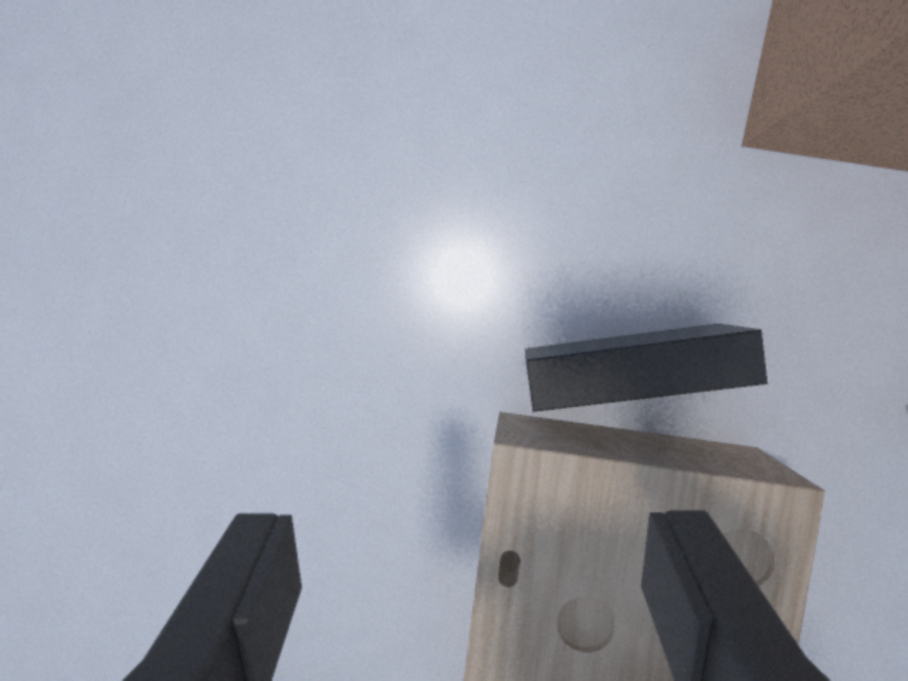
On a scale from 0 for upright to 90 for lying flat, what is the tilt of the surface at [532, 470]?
About 90 degrees
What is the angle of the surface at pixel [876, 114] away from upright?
About 0 degrees
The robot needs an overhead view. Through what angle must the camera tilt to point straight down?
About 7 degrees
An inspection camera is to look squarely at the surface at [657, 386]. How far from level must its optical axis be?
About 90 degrees
